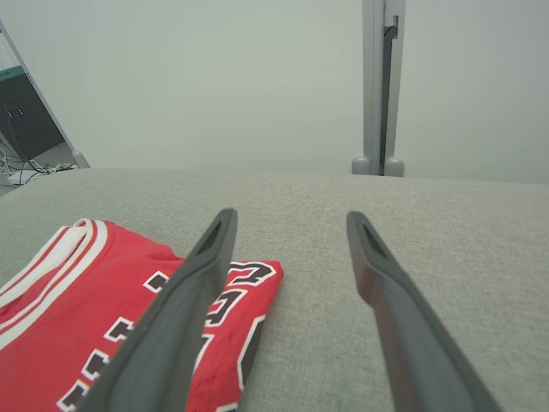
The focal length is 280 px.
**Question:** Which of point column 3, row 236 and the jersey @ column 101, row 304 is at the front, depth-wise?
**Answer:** jersey @ column 101, row 304

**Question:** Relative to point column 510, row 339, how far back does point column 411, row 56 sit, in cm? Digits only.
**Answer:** 31.8

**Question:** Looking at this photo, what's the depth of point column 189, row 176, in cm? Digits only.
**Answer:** 42.1

